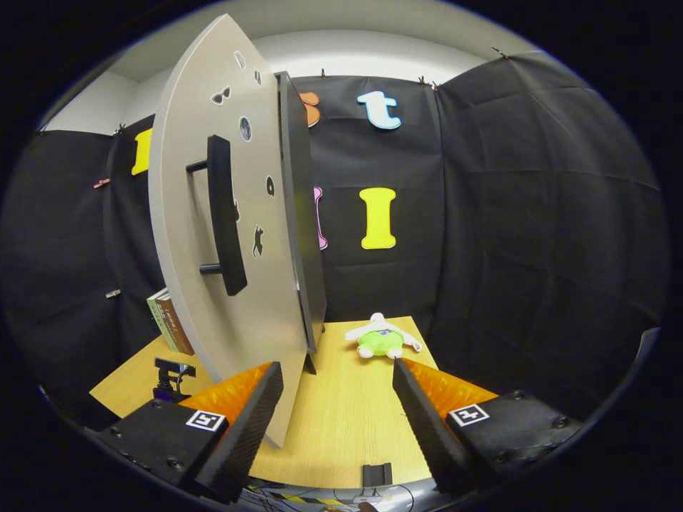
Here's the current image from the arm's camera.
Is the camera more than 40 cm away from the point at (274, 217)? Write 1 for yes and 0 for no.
0

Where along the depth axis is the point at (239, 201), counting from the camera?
About 11.0 cm

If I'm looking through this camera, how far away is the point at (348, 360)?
About 30.3 cm

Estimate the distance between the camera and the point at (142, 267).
About 47.3 cm

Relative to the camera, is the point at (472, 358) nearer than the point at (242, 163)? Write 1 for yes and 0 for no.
0

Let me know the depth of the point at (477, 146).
About 32.4 cm

